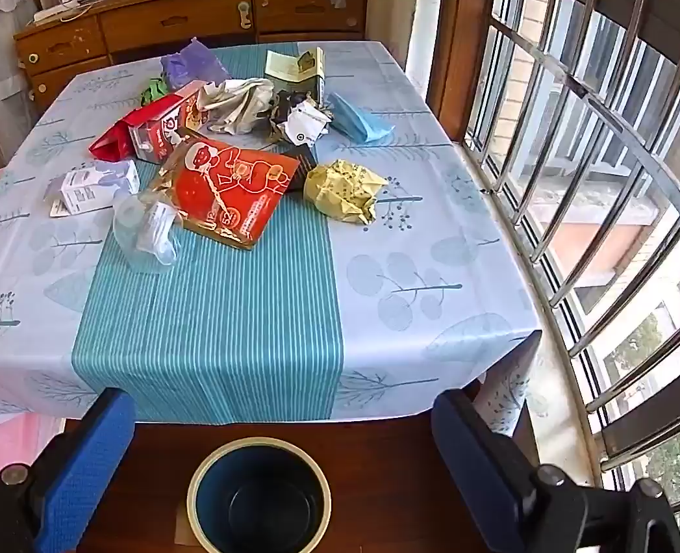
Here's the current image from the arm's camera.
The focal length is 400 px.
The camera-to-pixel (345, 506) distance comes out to 0.780 m.
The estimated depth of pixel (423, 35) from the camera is 0.795 m.
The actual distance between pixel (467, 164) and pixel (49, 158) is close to 0.987 m.
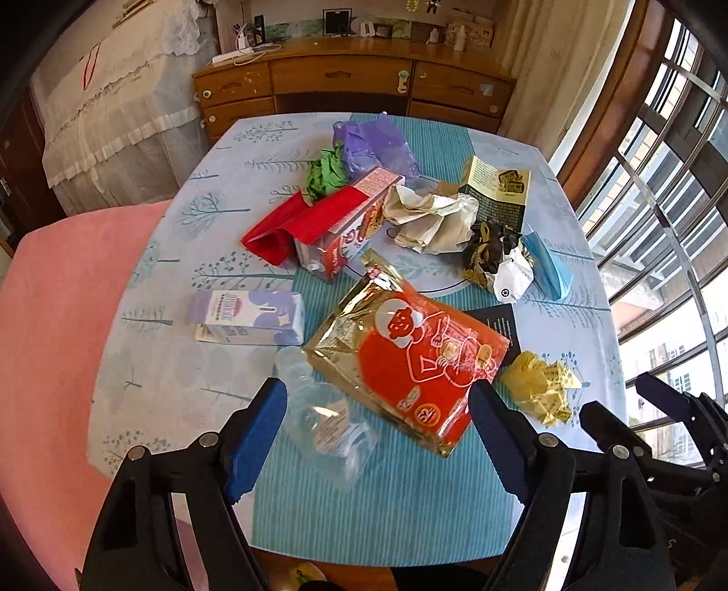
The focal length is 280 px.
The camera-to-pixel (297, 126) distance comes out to 0.404 m.
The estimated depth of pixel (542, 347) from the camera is 0.246 m.
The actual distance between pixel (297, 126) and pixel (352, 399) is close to 0.460 m.
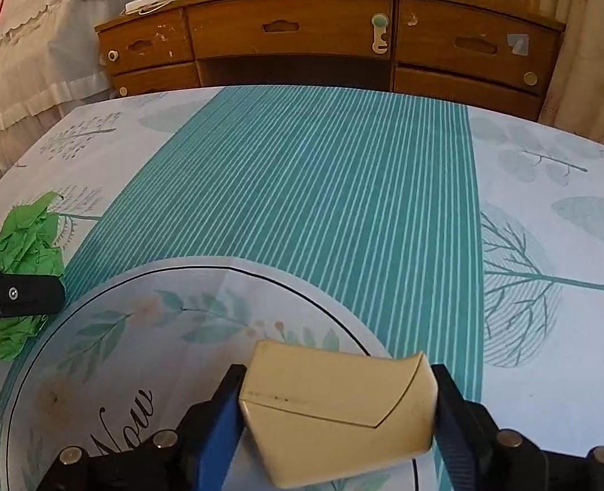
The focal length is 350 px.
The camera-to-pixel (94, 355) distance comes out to 0.135 m.
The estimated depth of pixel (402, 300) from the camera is 0.140 m.
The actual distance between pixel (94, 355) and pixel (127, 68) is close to 0.985 m.
